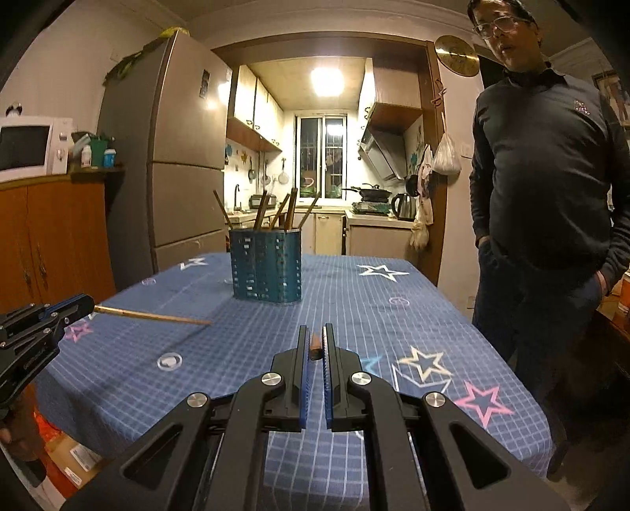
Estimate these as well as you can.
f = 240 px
is the blue perforated utensil holder seen at (x=265, y=258) thinner than 0.3 metres across
Yes
Can you tell how far the blue perforated utensil holder seen at (x=265, y=258) is from the camera?
0.438 metres
need distance the blue perforated utensil holder seen at (x=265, y=258) to the tall fridge seen at (x=165, y=114)
0.866 metres
How far away does the tall fridge seen at (x=165, y=114) sit from the point where this was shot?
0.718 metres
